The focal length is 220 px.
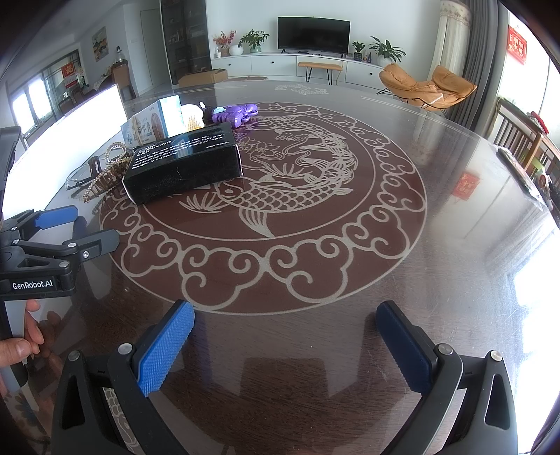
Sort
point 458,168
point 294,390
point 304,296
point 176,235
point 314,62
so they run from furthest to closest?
point 314,62 → point 458,168 → point 176,235 → point 304,296 → point 294,390

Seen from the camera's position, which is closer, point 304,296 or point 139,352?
point 139,352

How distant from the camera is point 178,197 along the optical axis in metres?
0.192

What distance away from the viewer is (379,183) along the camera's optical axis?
20.4cm

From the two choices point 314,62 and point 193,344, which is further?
point 314,62

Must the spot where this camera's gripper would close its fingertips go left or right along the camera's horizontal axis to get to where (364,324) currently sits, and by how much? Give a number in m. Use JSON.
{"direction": "right", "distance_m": 0.050}

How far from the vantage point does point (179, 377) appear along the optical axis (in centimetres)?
10.1

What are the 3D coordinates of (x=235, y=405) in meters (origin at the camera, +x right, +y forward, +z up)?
(-0.027, 0.094, -0.096)

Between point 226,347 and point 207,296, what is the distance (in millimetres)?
37

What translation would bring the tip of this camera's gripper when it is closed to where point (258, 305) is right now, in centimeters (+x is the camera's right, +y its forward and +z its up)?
(-1.7, 0.2, -0.6)

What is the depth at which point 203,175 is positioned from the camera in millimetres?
190

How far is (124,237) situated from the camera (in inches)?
6.44

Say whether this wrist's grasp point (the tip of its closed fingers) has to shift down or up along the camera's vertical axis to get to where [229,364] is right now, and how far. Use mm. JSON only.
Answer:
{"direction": "down", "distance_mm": 38}

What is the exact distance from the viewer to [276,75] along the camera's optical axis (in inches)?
85.01

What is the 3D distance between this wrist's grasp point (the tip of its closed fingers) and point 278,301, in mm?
7

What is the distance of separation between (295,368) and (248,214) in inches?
4.80

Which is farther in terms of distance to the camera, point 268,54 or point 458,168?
point 268,54

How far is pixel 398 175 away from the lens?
0.215 metres

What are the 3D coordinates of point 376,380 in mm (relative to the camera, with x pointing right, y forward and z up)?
(56, 101, -86)

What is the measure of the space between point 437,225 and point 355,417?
0.592 ft

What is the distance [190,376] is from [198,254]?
8.8 centimetres

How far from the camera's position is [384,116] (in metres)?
0.329

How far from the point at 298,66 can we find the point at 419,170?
8.769 feet

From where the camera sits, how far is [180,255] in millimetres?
153

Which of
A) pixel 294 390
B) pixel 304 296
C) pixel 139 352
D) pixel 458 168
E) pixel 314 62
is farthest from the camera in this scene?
pixel 314 62

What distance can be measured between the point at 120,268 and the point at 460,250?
307 mm

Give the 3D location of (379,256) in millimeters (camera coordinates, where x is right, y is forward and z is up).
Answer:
(73, 153, -14)
